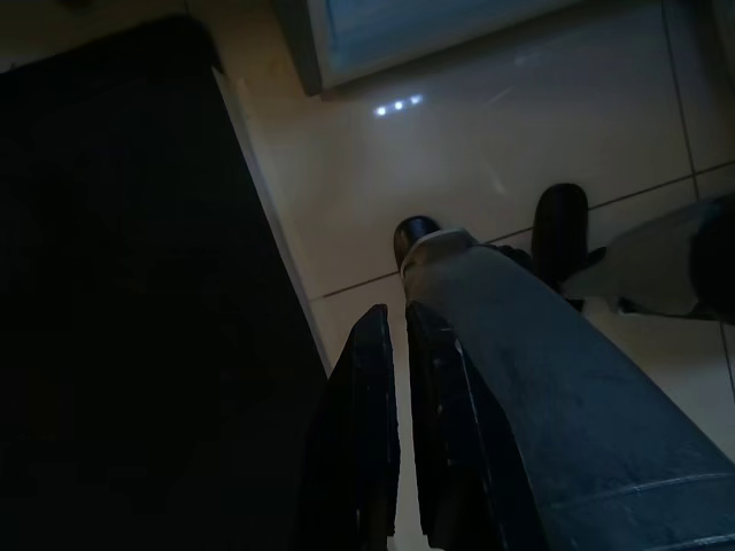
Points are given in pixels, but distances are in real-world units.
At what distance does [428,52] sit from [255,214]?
28.5 cm

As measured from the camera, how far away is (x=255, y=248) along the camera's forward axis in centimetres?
58.3

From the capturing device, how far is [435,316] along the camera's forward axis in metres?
0.095

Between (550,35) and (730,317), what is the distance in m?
0.433

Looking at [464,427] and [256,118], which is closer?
[464,427]

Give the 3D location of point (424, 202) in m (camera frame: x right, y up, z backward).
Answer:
(0.074, 0.099, -0.603)

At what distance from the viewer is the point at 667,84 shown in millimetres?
606

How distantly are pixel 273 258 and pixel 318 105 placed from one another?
0.659ft

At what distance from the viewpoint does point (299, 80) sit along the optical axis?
563 mm

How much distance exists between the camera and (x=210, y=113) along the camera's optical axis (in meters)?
0.549

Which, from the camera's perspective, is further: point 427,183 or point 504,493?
point 427,183

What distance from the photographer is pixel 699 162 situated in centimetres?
62.5

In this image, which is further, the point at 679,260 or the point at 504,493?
the point at 679,260

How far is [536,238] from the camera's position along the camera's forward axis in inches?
24.14

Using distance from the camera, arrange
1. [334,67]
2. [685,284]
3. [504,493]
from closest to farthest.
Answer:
[504,493] < [685,284] < [334,67]

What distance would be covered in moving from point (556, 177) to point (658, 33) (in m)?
0.227

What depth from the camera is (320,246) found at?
60.0 centimetres

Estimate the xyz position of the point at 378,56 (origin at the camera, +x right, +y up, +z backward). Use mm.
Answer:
(11, 243, -502)

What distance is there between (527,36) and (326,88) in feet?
0.871

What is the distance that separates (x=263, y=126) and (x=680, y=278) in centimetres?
46.8

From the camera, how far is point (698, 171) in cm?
62.7

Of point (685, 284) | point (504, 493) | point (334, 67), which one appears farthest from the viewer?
point (334, 67)

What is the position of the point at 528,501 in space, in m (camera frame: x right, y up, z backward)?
(0.023, -0.032, -0.064)
